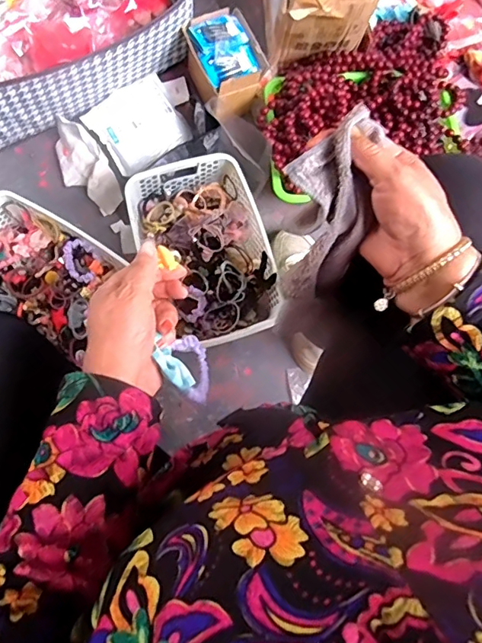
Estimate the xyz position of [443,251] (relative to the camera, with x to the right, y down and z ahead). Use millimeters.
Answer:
(134, -49, 337)

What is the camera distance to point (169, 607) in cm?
21.6

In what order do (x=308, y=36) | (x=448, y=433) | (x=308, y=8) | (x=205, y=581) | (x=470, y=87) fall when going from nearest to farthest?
(x=205, y=581) → (x=448, y=433) → (x=308, y=8) → (x=308, y=36) → (x=470, y=87)

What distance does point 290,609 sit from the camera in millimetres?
208

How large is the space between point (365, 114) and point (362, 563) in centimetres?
28.3

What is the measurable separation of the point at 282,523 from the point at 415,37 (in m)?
0.94

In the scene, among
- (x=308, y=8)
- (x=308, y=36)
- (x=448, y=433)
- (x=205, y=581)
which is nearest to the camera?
(x=205, y=581)

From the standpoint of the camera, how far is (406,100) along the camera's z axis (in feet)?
2.65

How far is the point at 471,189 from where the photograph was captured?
1.370 feet

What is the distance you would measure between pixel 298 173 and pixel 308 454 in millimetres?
198

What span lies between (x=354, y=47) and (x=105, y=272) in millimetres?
608

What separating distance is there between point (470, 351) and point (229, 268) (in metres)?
0.49

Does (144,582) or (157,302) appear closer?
(144,582)

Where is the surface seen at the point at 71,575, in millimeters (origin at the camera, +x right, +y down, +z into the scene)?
(-99, 145, 288)

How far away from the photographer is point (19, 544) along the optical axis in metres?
0.29

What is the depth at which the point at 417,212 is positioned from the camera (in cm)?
33.3

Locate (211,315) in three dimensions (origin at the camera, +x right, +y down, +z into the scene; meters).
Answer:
(-0.050, -0.012, 0.768)

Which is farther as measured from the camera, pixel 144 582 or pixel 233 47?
pixel 233 47

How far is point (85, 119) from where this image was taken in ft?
2.69

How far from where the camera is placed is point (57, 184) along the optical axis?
0.82 m

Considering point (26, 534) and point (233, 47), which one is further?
point (233, 47)

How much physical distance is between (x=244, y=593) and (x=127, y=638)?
5.6 centimetres

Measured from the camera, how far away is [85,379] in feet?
1.06
